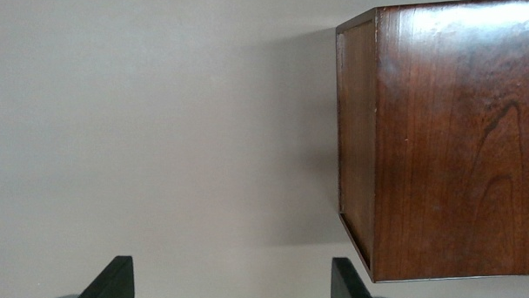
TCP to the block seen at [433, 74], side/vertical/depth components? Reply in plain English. I'd say 0.215 metres to the right, 0.126 metres up and 0.230 metres forward.
